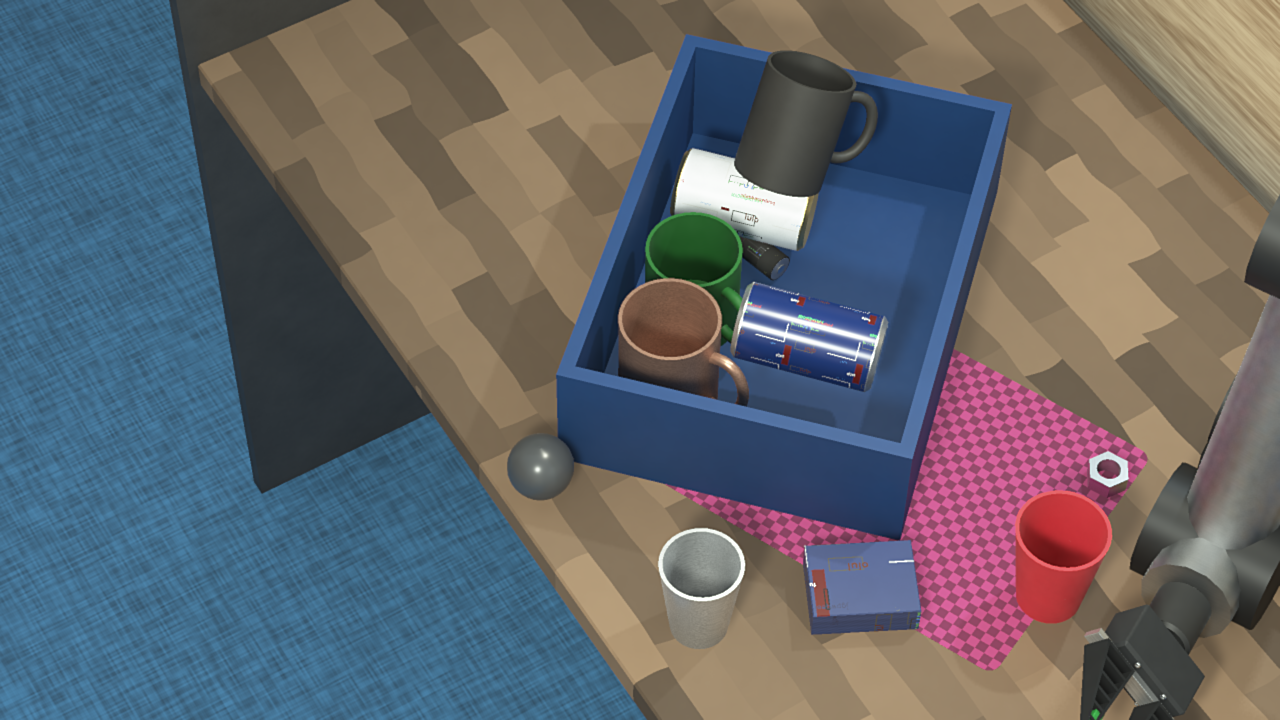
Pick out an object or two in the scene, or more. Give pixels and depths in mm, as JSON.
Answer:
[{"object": "battery", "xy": [765, 258], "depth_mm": 2537}]

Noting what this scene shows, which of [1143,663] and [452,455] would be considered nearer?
[1143,663]

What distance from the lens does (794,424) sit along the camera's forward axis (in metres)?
2.313

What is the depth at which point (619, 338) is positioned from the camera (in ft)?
7.838

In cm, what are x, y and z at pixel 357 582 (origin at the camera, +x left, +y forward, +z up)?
(31.8, 320.6, -25.1)

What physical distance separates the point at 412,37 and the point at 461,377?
41.1 centimetres

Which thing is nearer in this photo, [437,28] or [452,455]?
[437,28]

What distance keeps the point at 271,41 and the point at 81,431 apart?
2.544ft

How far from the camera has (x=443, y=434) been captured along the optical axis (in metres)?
3.330

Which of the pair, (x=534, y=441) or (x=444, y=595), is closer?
(x=534, y=441)

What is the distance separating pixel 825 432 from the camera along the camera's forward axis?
2.308 meters

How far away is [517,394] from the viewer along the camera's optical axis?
247.8 cm

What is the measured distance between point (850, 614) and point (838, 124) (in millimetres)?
433

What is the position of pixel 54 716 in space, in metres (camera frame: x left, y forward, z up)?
(0.637, 3.099, -0.388)

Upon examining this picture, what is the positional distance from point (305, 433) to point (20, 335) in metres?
0.417

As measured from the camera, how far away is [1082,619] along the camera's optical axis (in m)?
2.345

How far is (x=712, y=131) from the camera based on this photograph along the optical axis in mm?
2648

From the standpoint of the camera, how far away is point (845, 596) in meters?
2.321
